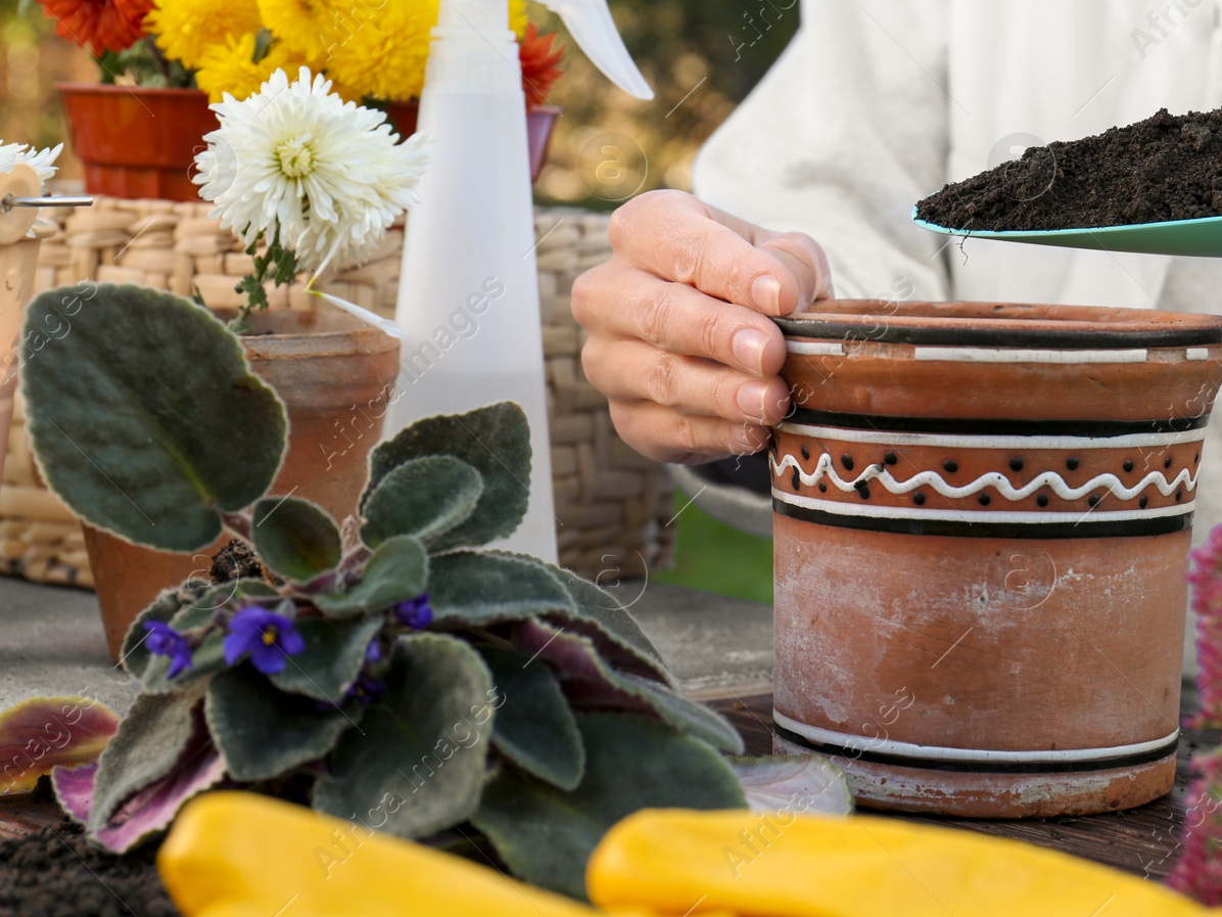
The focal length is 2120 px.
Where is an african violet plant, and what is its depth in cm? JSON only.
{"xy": [357, 620], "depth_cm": 55.0}
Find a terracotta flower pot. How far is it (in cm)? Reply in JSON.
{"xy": [988, 551], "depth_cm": 61.3}
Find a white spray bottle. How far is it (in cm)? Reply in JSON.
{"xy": [489, 158], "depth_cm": 81.6}
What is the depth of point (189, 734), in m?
0.55
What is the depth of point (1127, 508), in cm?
62.0
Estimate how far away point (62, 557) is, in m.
0.91
